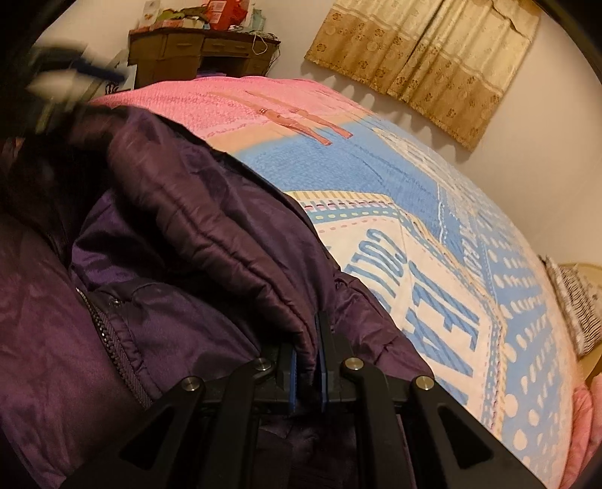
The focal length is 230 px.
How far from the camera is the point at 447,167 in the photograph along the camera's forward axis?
2.345ft

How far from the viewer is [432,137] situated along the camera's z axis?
1.389 m

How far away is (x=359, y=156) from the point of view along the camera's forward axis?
13.83 inches

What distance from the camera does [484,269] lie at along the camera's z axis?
29.2 cm

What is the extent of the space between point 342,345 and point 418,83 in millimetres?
1859

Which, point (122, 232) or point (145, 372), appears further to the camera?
point (122, 232)

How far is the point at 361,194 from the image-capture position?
0.266 m

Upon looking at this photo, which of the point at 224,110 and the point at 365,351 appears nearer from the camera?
the point at 365,351

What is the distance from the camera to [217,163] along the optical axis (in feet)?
0.413

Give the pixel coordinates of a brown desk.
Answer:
(199, 52)

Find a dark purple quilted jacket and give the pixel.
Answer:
(211, 225)

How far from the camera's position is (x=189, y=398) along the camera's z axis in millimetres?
56

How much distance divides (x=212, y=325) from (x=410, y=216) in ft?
0.864

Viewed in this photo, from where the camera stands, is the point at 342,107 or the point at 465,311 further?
the point at 342,107

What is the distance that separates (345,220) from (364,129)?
426mm

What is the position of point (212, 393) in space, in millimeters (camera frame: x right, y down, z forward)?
(-29, 43, 62)

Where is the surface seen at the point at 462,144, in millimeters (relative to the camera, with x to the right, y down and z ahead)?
(1142, -826, 1250)

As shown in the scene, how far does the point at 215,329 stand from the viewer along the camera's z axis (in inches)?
4.14

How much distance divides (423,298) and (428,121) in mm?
1764

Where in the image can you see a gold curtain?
(425, 56)
